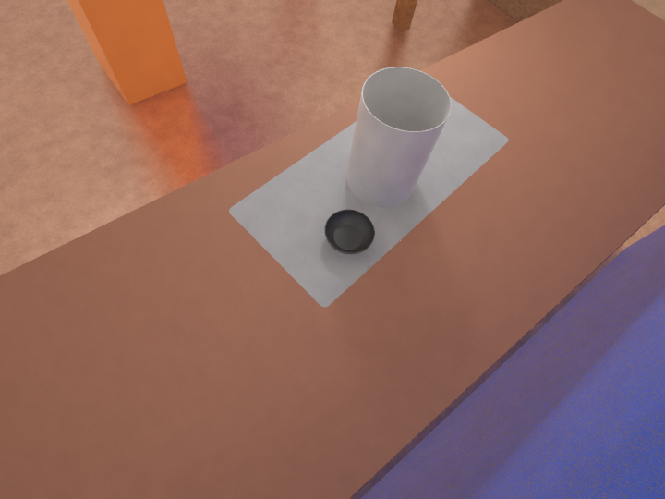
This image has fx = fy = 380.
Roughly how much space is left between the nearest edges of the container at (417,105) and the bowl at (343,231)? Approximately 42 millimeters.
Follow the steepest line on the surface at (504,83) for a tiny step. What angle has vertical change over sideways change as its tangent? Approximately 0°.
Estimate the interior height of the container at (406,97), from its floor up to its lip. Approximately 194 millimeters.
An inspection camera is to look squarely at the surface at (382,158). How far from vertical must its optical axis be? Approximately 90°.
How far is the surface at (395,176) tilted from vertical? Approximately 0°.
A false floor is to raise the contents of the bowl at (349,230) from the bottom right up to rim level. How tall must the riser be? Approximately 21 millimeters.
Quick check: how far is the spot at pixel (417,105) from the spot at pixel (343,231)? Approximately 253 millimeters.
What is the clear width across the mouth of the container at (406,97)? Approximately 135 millimeters.
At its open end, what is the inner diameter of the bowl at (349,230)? Approximately 85 millimeters.
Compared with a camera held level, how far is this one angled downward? Approximately 63°.
